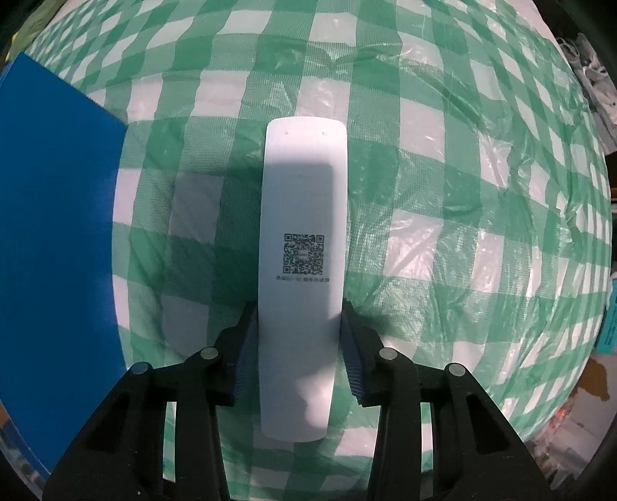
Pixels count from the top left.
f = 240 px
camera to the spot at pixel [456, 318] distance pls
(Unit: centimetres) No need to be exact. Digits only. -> 12
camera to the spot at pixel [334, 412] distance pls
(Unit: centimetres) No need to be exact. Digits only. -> 12
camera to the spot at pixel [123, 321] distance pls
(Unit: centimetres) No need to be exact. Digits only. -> 12
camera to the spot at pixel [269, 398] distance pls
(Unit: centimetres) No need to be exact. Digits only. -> 11
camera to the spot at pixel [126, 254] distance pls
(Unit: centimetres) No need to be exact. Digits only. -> 12
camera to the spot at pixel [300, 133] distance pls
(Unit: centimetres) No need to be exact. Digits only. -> 10
